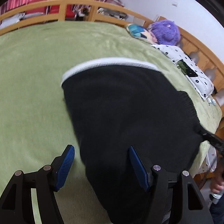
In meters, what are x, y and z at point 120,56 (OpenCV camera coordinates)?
(0.038, -0.232, 0.403)

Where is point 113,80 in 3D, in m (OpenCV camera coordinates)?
(0.004, -0.056, 0.181)

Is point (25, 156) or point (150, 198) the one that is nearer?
point (150, 198)

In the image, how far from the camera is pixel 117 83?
0.178 metres

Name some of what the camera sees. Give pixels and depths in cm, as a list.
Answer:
- pants (129, 112): 16.1 cm

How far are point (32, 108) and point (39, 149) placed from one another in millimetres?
88

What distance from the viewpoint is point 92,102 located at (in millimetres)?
157

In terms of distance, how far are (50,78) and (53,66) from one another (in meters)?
0.060

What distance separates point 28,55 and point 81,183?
438 millimetres

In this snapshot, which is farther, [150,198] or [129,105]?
[129,105]

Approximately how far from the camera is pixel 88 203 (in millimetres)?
117

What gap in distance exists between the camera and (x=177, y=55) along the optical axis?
0.718 metres

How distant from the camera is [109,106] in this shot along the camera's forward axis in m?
0.155

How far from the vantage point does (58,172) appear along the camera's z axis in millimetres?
63

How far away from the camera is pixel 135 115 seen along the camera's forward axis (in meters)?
0.161

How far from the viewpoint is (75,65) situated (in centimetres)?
28.5

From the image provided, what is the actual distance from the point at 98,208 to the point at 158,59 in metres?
0.738
